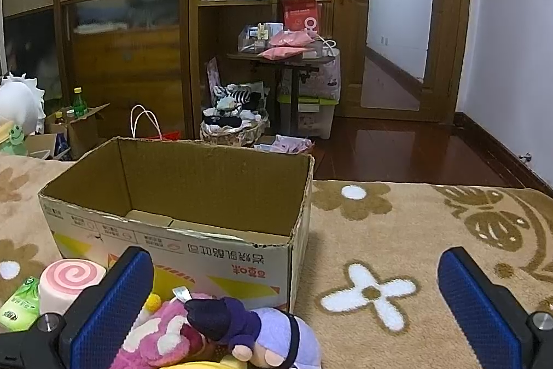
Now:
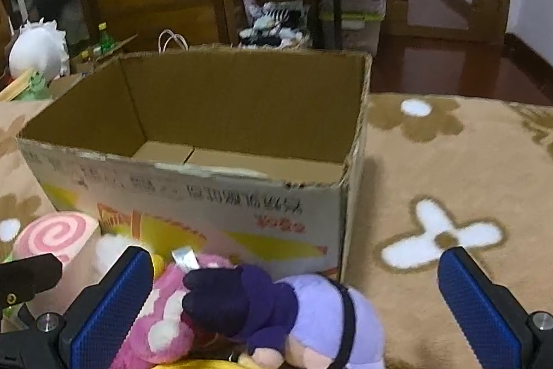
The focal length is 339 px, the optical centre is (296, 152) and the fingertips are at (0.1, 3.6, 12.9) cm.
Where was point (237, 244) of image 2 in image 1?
[217, 286]
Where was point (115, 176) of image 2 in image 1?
[132, 234]
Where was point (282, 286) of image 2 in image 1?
[250, 312]
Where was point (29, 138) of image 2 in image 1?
[55, 198]
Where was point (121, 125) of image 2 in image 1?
[114, 193]
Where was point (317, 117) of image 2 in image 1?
[272, 200]
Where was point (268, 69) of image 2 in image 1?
[236, 162]
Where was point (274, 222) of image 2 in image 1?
[245, 270]
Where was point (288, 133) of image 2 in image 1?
[249, 211]
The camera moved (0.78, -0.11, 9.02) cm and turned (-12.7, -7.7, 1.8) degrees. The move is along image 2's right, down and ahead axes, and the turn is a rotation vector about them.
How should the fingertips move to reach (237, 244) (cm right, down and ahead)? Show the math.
Same point in image 1: (217, 286)
Lens distortion: too large to triangulate
Estimated depth: about 18.3 cm
Right of the camera: about -3.3 cm
Down from the camera: about 5.2 cm
From the fingertips = (right, down, depth) - fingertips = (-3.3, 5.2, 18.3) - (0.1, 3.6, 12.9) = (-3.4, 1.6, 5.4) cm
If I closed now, would that point be between the fingertips? no
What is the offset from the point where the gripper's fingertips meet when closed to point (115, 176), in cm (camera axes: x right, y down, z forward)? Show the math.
Same point in image 1: (132, 234)
Lens distortion: noticeable, but triangulation still works here
Corrected for the turn = (132, 234) rotated by (12.7, 7.7, -1.8) degrees = (190, 159)
Disparity in x = 190 - 115 = 75 px
Pixels from centre = 190 - 296 = -106 px
Depth = (focal length * move right - pixels from centre * move ahead) / disparity = (339 * 0.78 - (-106) * 9.02) / 75 = (264.42 - (-956.12)) / 75 = 1220.54 / 75 = 16.3 cm
Right of the camera: about -9.8 cm
Down from the camera: about 1.3 cm
From the fingertips = (right, down, depth) - fingertips = (-9.8, 1.3, 16.3) - (0.1, 3.6, 12.9) = (-9.9, -2.3, 3.4) cm
If I closed now, would that point be between the fingertips? no
